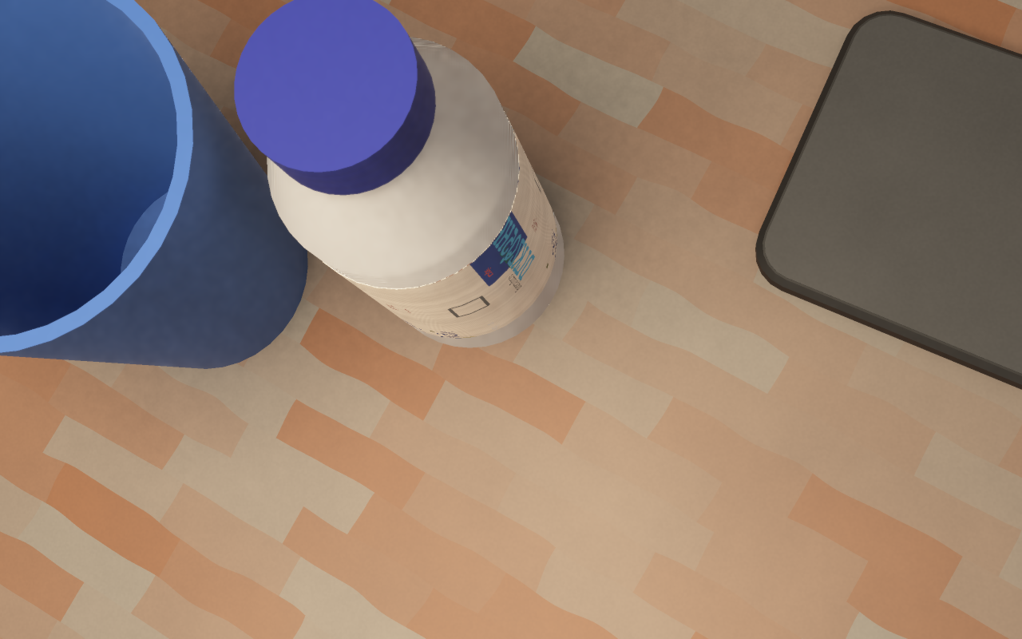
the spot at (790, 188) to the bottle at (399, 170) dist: 126 mm
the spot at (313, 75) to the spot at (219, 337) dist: 103 mm
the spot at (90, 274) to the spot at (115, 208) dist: 18 mm
